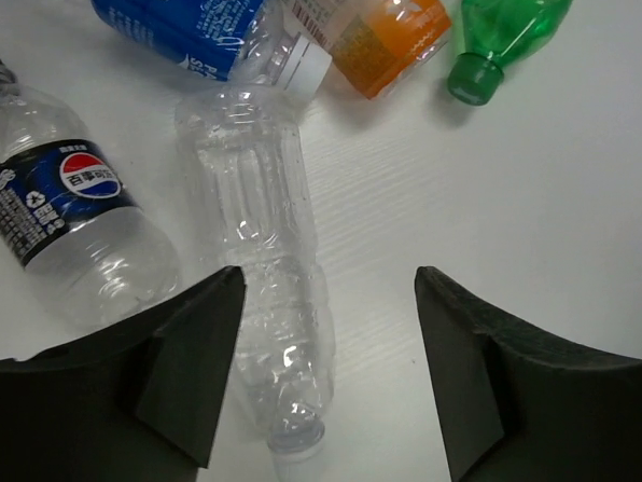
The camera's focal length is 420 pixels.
Q1. Which of the blue-labelled bottle at 180,9 and the green bottle at 513,13 is closer to the fingertips of the robot arm?
A1. the blue-labelled bottle

Q2. Does the end effector need a leftward or rightward shift to align with the orange bottle at 378,29?
A2. right

Q3. how far is the dark-labelled bottle at 71,212 away from the gripper tips
A rough figure will do.
A3. about 0.12 m

Q4. Let me know the depth of the orange bottle at 378,29. A rough figure will do.
A4. about 0.21 m

